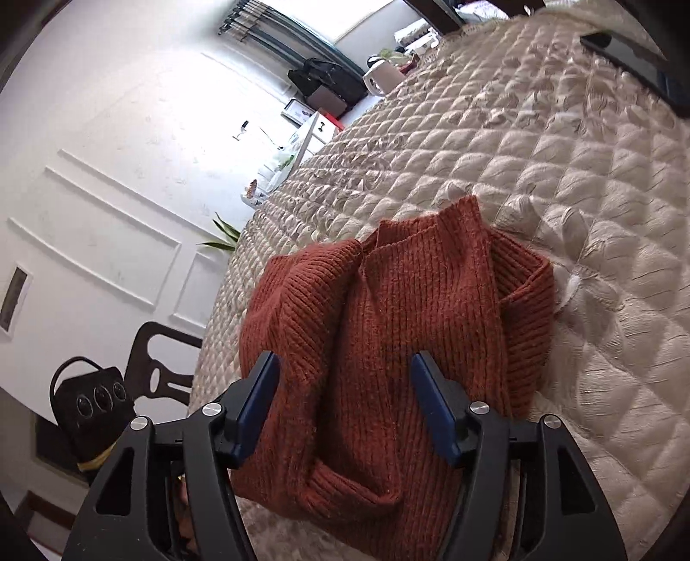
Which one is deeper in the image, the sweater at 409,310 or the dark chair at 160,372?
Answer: The dark chair
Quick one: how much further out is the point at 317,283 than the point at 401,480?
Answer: Approx. 59 mm
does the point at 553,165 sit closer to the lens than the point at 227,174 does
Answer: Yes
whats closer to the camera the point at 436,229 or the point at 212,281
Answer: The point at 436,229
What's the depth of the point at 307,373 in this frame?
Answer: Approx. 129 mm
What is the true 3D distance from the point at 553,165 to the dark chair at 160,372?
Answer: Approx. 1029 mm
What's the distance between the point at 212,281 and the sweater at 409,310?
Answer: Approx. 1727 mm
